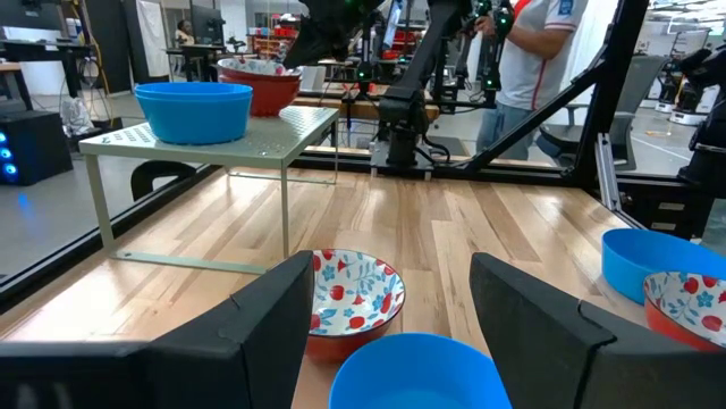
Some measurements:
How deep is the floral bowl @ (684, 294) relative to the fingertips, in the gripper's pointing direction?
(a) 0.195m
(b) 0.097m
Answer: (a) 0.195m
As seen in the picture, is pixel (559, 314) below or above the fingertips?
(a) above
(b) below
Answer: (b) below
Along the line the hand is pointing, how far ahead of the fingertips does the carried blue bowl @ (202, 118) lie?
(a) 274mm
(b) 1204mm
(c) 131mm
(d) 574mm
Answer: (a) 274mm
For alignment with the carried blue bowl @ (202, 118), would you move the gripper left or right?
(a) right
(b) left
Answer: (b) left
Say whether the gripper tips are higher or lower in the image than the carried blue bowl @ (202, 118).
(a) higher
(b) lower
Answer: (b) lower
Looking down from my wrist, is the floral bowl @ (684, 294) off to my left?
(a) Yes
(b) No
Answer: (b) No
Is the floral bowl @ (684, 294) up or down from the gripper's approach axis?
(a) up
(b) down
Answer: (b) down
